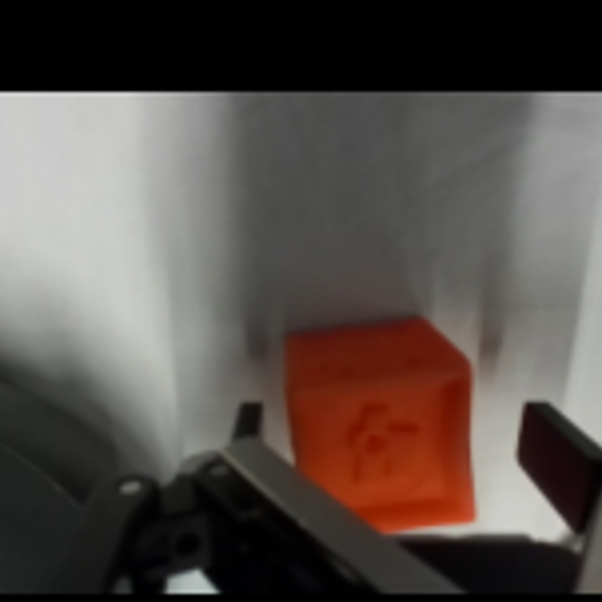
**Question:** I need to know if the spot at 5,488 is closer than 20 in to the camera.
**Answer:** yes

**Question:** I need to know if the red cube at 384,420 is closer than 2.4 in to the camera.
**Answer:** no

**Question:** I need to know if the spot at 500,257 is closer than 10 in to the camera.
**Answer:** yes

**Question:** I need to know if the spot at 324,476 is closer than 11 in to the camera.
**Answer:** yes

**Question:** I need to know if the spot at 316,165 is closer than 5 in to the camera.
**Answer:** no

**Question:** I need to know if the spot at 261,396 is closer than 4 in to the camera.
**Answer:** no

